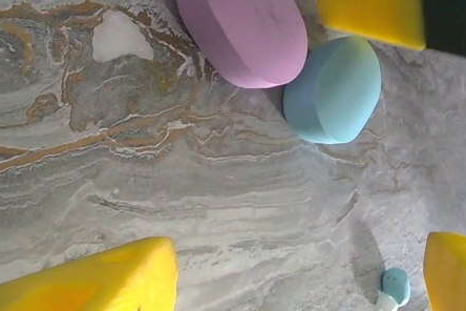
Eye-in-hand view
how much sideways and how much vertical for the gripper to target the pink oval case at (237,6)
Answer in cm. Left by 2.2 cm, up by 3.9 cm
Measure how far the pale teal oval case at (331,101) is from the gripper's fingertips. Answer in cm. 10.0 cm
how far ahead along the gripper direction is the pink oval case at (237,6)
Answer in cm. 7.9 cm
